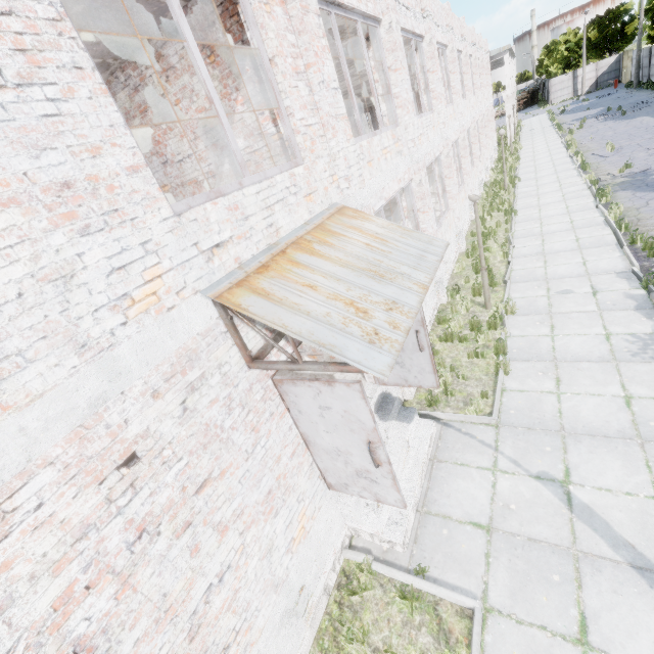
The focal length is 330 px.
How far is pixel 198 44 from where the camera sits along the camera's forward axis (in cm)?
498

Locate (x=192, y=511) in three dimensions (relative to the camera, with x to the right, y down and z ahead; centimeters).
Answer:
(-123, 169, 299)

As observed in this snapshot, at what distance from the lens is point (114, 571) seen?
7.99ft

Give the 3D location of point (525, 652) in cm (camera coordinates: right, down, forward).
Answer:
(224, 367, 368)

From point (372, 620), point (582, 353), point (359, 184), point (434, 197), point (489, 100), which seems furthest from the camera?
point (489, 100)

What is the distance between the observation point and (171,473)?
2834 mm

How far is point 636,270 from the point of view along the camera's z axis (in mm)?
8719

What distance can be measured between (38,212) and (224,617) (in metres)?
3.89

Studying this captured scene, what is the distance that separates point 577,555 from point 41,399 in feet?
19.9

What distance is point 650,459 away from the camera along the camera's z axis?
4918 mm

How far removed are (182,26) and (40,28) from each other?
151cm

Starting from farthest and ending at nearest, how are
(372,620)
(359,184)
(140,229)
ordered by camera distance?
(359,184)
(372,620)
(140,229)

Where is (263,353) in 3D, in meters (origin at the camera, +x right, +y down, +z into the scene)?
(-0.73, 0.30, 3.72)

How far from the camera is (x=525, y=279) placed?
10445 millimetres

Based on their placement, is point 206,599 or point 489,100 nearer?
point 206,599

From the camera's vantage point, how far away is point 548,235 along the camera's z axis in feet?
41.4

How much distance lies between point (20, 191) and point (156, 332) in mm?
1251

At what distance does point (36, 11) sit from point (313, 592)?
6.39 m

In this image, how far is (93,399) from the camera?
7.76 ft

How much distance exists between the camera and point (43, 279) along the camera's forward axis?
2.15 m

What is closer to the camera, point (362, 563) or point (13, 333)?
point (13, 333)

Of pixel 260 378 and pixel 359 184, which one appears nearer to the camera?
pixel 260 378

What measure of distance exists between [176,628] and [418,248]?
4856 mm
